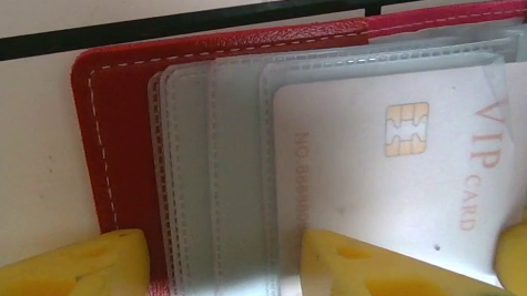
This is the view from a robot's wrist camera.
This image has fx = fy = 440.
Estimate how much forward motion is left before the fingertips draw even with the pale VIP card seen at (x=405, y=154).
7 millimeters
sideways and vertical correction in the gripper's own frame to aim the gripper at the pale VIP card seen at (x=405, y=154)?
38 millimeters to the right, 20 millimeters up
